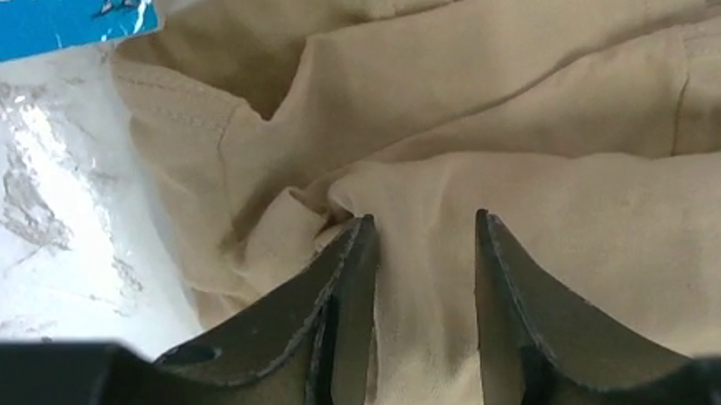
The TCP must translate sideways to align with the cloth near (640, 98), by 7.1 cm right.
The forward distance from the fingertips along the gripper's axis to the cloth is 6.8 cm.
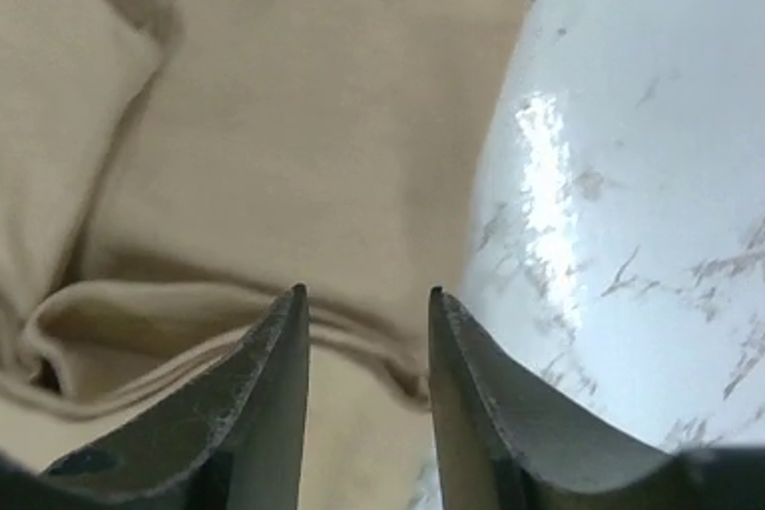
The TCP must translate sideways to align with the tan fabric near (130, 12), by 6.3 cm left.
The forward distance from the fingertips along the gripper's axis to the tan fabric is 9.2 cm.
